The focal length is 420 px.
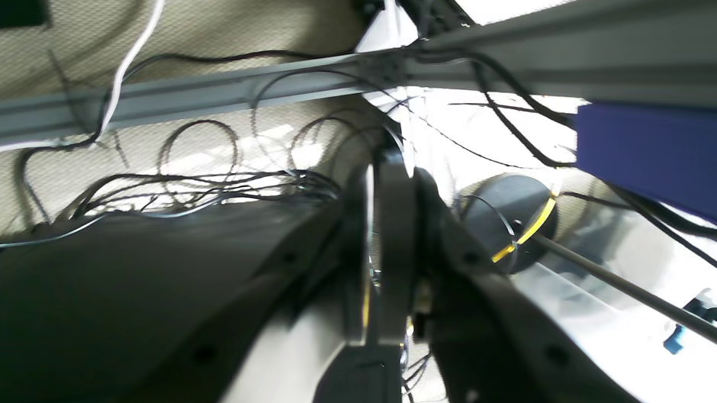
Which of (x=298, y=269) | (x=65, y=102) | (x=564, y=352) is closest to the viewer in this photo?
(x=564, y=352)

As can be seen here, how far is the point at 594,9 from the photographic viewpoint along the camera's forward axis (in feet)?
0.74

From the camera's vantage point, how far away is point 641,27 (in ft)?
0.66

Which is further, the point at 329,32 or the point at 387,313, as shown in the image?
the point at 329,32

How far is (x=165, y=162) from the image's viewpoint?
0.69 meters

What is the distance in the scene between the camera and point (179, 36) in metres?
0.68

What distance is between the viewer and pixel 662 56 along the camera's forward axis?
195 millimetres

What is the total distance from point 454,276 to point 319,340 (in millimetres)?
33

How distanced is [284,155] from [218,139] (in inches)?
4.19

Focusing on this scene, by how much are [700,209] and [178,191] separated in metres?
0.70

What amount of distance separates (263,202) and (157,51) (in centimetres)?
28.7

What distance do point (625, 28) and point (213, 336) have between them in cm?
24.2

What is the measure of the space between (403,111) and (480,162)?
177 millimetres

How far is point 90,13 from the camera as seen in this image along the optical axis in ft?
2.15

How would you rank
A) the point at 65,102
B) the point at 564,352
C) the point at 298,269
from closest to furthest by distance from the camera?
the point at 564,352, the point at 298,269, the point at 65,102

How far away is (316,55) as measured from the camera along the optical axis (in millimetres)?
716

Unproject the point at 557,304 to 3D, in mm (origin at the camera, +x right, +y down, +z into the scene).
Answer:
(380, 196, 759)

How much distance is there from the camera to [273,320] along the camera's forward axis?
0.07 meters

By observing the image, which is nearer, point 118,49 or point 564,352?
point 564,352

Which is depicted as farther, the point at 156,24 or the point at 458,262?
the point at 156,24

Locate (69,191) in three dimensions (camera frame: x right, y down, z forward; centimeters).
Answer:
(-45.6, -1.5, 68.6)

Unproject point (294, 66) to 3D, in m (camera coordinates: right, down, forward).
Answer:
(-0.095, -0.206, 0.650)

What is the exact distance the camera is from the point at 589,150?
0.787ft
